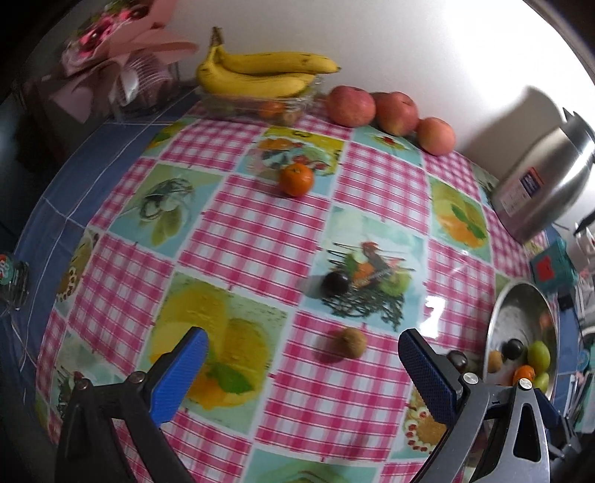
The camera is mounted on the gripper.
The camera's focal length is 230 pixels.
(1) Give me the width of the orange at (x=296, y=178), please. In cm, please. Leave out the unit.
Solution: 3.6
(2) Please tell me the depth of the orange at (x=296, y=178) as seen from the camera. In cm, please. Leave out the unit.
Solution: 22.0
